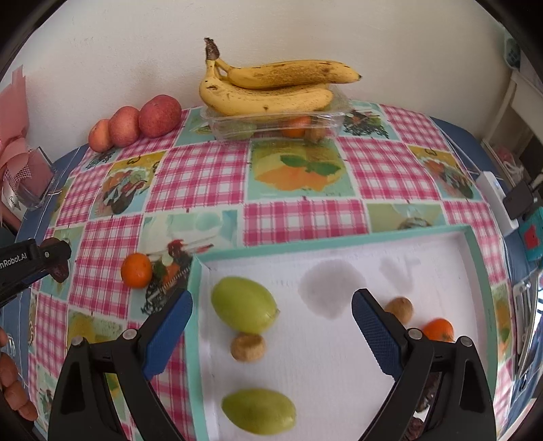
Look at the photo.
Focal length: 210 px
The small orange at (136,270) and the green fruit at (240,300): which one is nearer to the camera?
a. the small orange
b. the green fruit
b
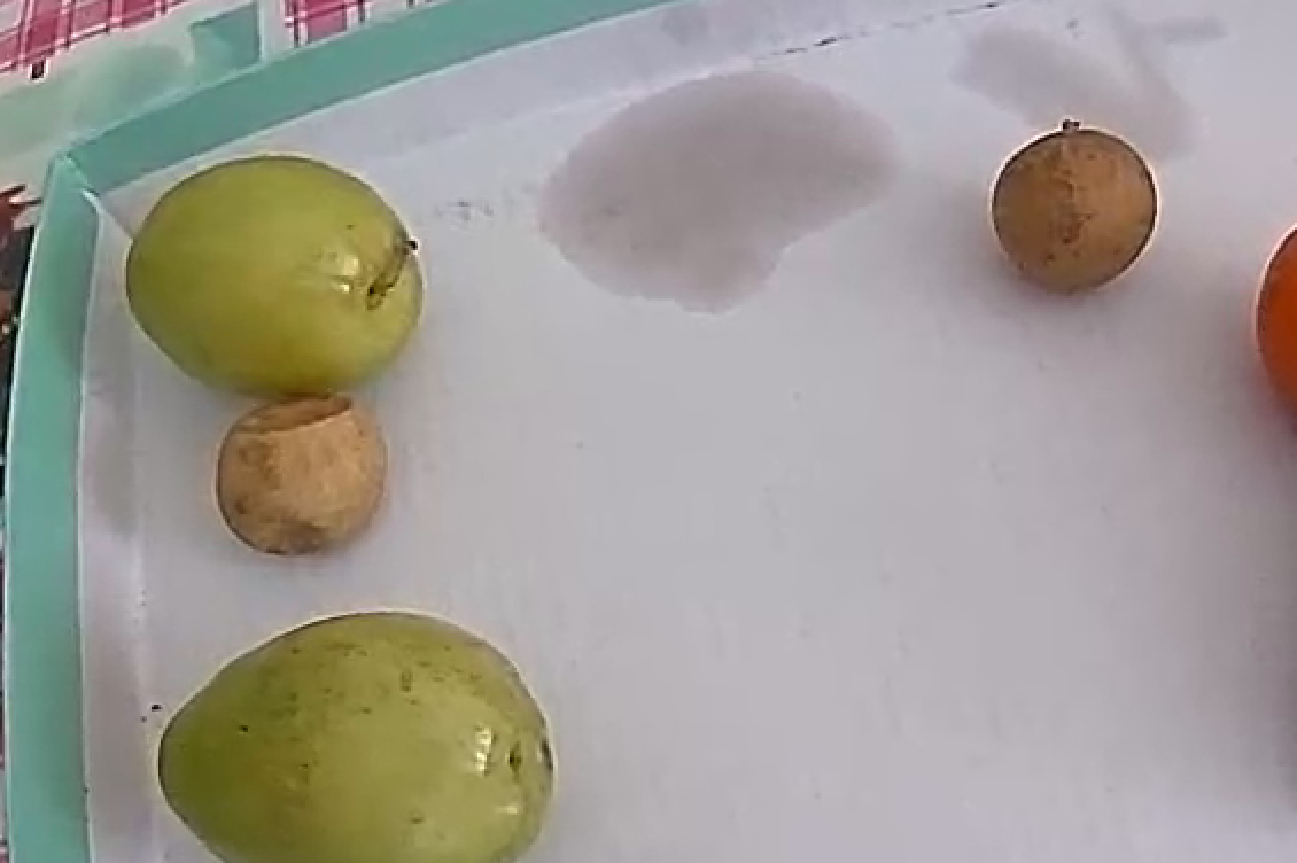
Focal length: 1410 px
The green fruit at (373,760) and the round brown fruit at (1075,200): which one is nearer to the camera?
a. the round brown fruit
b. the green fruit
b
